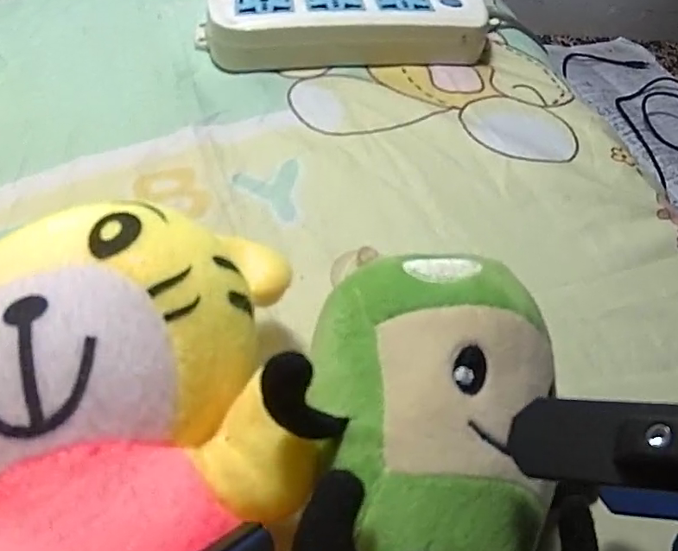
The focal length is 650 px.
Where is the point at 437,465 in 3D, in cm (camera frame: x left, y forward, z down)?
(-2.3, 15.0, 4.6)

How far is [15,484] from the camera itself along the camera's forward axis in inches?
5.39

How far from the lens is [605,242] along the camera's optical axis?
293 mm

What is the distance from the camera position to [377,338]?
16.7 cm

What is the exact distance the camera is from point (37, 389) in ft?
0.47

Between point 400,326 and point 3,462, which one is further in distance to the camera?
point 400,326

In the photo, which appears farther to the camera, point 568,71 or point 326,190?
point 568,71

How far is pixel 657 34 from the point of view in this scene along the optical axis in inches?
27.89

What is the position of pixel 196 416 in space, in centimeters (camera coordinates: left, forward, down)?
(3.7, 16.0, 3.5)

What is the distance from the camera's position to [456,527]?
14.5cm

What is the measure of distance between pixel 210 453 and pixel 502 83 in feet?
0.98

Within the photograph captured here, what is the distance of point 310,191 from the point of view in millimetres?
302

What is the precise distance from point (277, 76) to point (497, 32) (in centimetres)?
16.0

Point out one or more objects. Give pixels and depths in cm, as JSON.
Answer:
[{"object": "bed sheet", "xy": [29, 86], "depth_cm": 35.5}, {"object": "white power strip", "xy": [345, 9], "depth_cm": 35.3}, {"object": "green plush toy", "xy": [444, 458], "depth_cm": 15.1}, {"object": "yellow tiger plush", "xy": [64, 389], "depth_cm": 14.6}]

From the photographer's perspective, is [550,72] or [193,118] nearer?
[193,118]

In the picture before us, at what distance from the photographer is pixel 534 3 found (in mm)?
633

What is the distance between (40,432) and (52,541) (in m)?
0.03

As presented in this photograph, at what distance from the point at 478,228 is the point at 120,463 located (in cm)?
20.2
